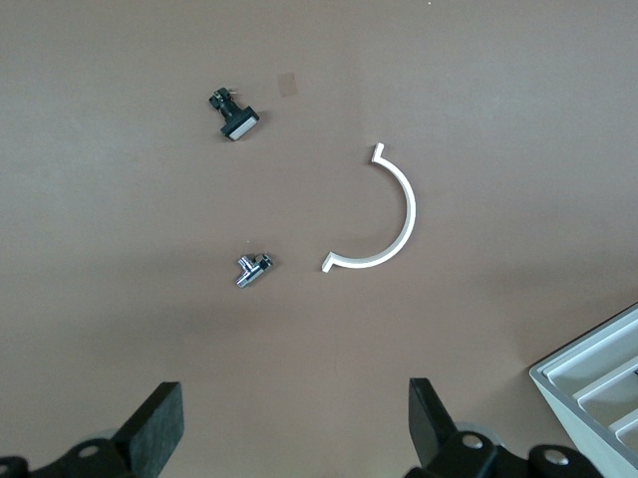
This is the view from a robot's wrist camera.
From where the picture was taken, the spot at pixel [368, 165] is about 55 centimeters away.
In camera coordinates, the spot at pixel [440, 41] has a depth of 52 centimeters.
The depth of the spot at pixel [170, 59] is 52 centimeters.
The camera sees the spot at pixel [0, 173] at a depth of 54 centimeters.
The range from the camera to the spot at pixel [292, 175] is 55 centimeters.
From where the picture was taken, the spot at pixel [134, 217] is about 56 centimeters away.
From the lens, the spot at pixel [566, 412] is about 52 centimeters away.
